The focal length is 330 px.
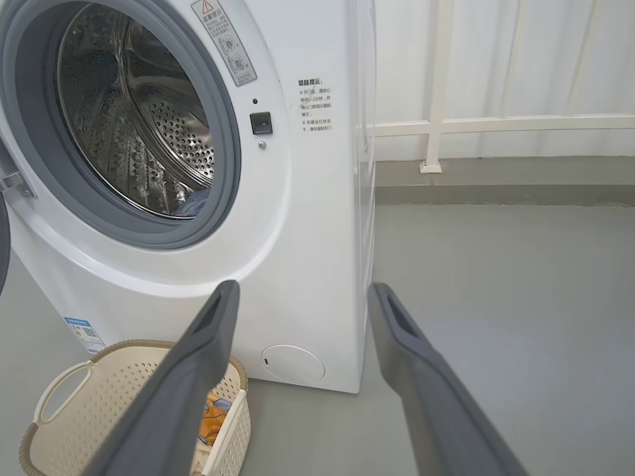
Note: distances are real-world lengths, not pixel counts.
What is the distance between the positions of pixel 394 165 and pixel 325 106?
945mm

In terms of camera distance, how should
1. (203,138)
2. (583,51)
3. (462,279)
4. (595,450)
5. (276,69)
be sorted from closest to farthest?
(276,69) < (595,450) < (203,138) < (462,279) < (583,51)

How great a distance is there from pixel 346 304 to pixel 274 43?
299 millimetres

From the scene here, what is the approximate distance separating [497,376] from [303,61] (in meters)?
0.57

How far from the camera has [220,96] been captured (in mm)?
319

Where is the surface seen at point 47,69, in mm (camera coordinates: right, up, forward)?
(-346, 218, 383)

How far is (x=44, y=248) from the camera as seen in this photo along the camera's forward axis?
48.4 cm

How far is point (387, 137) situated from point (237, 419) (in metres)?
0.99

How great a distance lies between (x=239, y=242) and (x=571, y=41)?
110.1 cm

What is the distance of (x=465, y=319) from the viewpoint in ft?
2.24

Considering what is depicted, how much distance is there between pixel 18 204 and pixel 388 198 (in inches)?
37.77

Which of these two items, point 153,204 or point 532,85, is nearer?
point 153,204

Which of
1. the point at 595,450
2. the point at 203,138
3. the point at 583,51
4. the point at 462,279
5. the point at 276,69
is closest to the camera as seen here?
the point at 276,69

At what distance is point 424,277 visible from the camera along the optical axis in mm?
803

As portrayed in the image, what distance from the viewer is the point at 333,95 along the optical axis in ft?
0.94

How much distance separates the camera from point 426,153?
3.673 ft

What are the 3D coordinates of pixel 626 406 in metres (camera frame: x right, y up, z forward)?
(0.465, -0.253, 0.505)

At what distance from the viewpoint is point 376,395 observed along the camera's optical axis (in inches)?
21.73

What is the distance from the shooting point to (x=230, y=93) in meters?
0.32

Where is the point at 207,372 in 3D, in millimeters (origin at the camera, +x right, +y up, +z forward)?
(-25, -30, 72)

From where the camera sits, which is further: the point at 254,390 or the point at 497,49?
the point at 497,49

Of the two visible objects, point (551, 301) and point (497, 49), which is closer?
point (551, 301)

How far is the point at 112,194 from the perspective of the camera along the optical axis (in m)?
0.49
